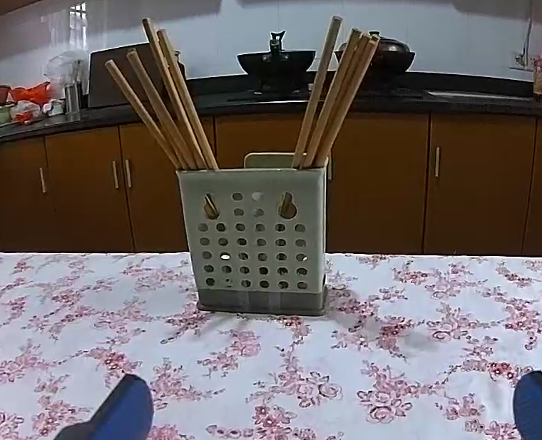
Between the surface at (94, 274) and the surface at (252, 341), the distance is 259 mm.
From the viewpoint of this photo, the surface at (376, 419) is 272 mm away.
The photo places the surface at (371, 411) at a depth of 282 mm.
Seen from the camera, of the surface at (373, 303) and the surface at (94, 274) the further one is the surface at (94, 274).
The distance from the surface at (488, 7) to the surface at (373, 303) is 1969 mm.
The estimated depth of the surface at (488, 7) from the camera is 1753 mm.
